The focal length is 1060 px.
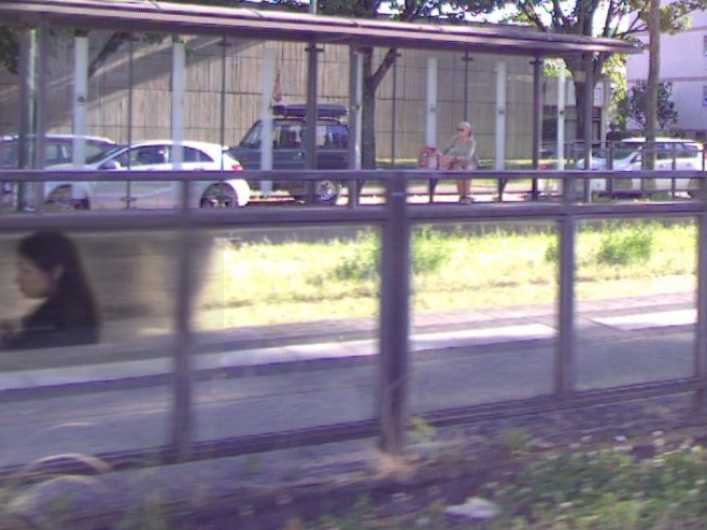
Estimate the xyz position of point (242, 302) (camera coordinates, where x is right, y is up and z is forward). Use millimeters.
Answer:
(-794, -248, 8059)

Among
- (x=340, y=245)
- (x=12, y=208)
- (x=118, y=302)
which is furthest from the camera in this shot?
(x=340, y=245)

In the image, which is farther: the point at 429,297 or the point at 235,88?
the point at 235,88

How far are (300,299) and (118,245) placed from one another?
381 cm

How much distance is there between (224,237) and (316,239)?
3.38 ft

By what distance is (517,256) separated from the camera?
10.2 m

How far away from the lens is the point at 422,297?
8.48m

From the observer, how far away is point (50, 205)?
316cm

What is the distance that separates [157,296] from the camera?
27.5ft

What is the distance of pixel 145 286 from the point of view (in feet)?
28.5

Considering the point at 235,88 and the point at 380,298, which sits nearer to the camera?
the point at 380,298

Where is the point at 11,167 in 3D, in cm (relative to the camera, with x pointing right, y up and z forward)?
(-94, 27, 306)

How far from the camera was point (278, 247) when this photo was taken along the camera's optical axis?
37.5 ft

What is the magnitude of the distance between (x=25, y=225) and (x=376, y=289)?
5.74 meters

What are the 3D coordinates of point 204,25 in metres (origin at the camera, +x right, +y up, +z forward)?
(-2.07, 3.26, 14.98)

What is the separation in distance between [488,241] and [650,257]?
2170 millimetres

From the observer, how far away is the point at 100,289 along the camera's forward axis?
8.65 m

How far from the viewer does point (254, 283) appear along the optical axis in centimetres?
872

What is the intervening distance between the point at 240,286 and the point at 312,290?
1.88 feet

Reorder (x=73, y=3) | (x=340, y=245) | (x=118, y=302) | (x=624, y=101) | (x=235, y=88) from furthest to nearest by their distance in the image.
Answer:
1. (x=624, y=101)
2. (x=235, y=88)
3. (x=73, y=3)
4. (x=340, y=245)
5. (x=118, y=302)

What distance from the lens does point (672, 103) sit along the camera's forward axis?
5949cm

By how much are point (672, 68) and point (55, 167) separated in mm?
60357

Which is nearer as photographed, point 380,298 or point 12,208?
point 12,208
